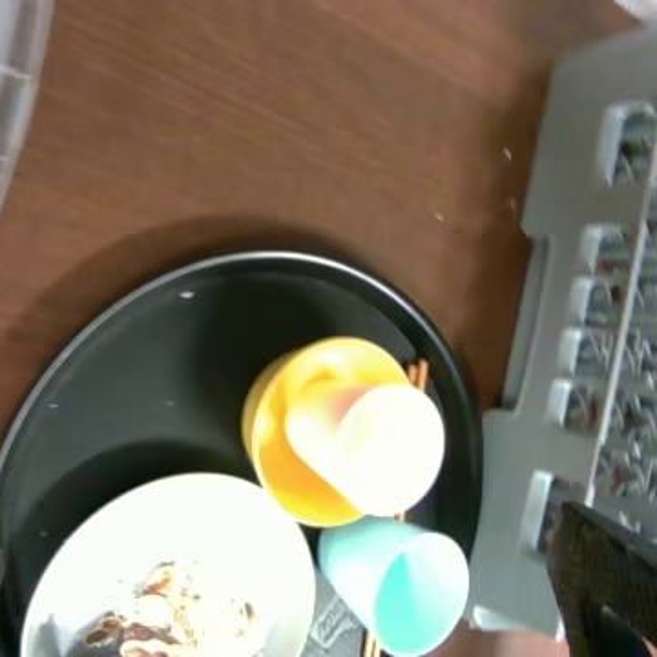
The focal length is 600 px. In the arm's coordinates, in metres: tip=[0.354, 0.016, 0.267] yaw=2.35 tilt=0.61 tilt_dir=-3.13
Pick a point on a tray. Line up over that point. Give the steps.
Tray: at (128, 417)
Where the gripper would land: (68, 370)
Offset right in the picture ≈ 0.035 m
Offset up in the picture ≈ -0.030 m
Picture right, in the arm's axes = (cos(yaw), sin(yaw)) = (cos(2.35), sin(2.35)) = (-0.703, 0.711)
Picture up, in the arm's axes = (-sin(yaw), cos(yaw)) = (-0.711, -0.703)
Move = offset right × picture right + offset up × picture up = 0.035 × (-0.703, 0.711) + (-0.030) × (-0.711, -0.703) = (-0.003, 0.046) m
Goal = tip + move = (0.354, 0.016) + (-0.003, 0.046) = (0.351, 0.062) m
Distance to move = √((-0.003)² + 0.046²) = 0.046 m
Already lined up (within 0.02 m)? 0.046 ≥ 0.02, so no
